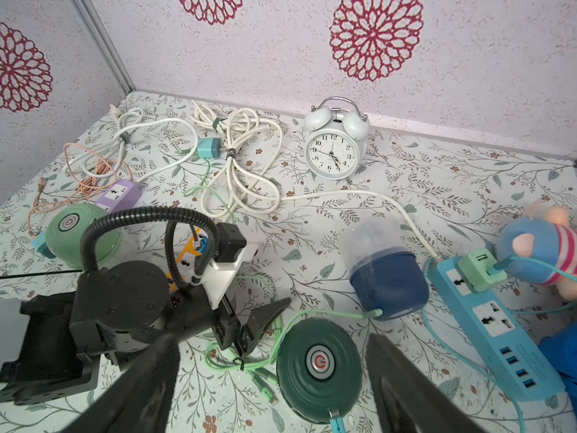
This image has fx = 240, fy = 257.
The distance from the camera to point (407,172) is 505 mm.
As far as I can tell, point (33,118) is 572 mm from the camera.
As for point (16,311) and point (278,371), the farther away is point (278,371).
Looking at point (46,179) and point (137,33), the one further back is point (137,33).
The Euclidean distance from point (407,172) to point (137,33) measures 771 mm.
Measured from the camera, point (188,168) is 541 mm away.
